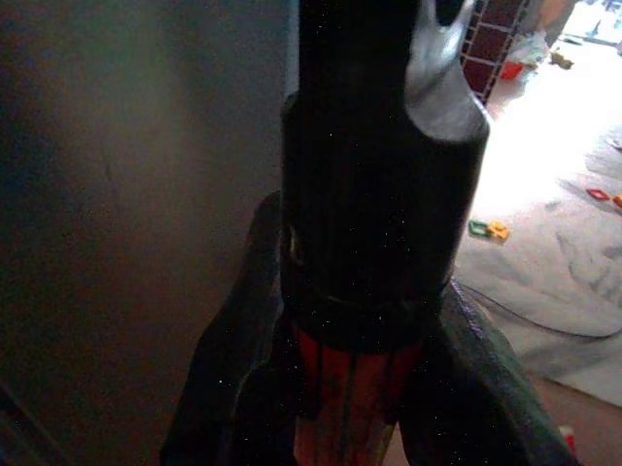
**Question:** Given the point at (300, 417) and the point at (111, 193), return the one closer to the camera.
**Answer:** The point at (300, 417)

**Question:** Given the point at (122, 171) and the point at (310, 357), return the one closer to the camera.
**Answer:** The point at (310, 357)

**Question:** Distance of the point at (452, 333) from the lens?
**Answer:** 6.2 centimeters

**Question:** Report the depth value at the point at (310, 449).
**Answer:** 8.0 centimeters

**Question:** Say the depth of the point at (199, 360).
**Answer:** 6.1 centimeters

